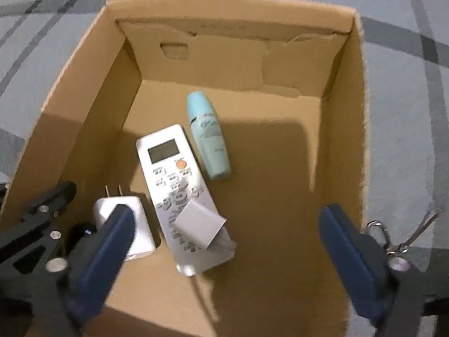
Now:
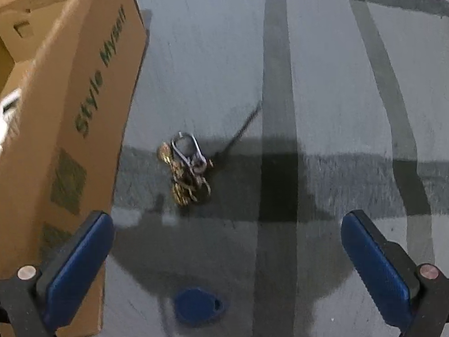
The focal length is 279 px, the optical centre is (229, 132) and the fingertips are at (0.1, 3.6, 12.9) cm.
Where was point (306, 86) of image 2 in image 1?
out of view
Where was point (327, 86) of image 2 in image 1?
out of view
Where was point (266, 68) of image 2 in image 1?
[436, 161]
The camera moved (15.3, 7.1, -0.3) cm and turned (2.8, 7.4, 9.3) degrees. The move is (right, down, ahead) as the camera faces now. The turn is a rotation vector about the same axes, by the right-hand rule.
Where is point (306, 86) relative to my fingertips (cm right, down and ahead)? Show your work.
Same point in image 1: out of view, so can't triangulate
Depth by eye: about 24.8 cm
Right of the camera: about 7.1 cm
Down from the camera: about -4.3 cm
From the fingertips = (right, down, depth) - fingertips = (7.1, -4.3, 24.8) - (0.1, 3.6, 12.9) = (7.0, -7.9, 11.9) cm
Between the fingers? no
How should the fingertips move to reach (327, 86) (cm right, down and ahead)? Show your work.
Same point in image 1: out of view, so can't triangulate
Depth by eye: about 24.7 cm
Right of the camera: about 9.1 cm
Down from the camera: about -4.3 cm
From the fingertips = (right, down, depth) - fingertips = (9.1, -4.3, 24.7) - (0.1, 3.6, 12.9) = (9.0, -7.9, 11.8) cm
Between the fingers? no
